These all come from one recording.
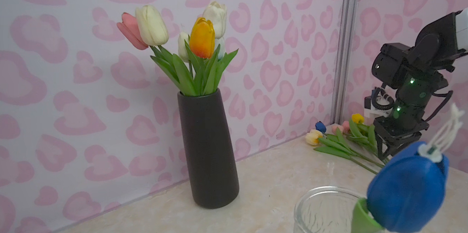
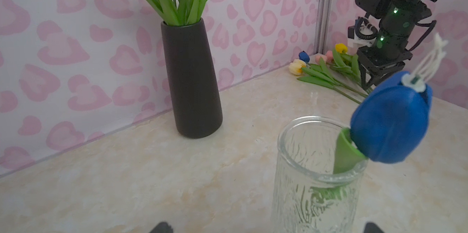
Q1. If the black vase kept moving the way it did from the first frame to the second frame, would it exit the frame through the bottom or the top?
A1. The top

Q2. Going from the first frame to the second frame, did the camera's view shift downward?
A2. Yes

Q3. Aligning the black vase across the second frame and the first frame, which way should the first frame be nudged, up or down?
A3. Up

